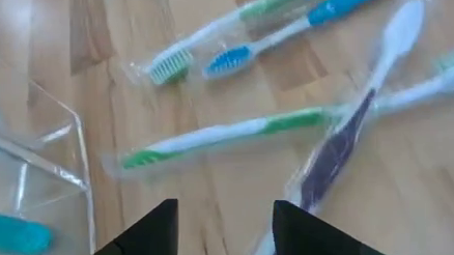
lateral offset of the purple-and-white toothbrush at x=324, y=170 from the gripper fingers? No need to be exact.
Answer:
4 centimeters right
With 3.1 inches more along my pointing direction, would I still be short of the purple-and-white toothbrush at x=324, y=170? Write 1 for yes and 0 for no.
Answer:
0
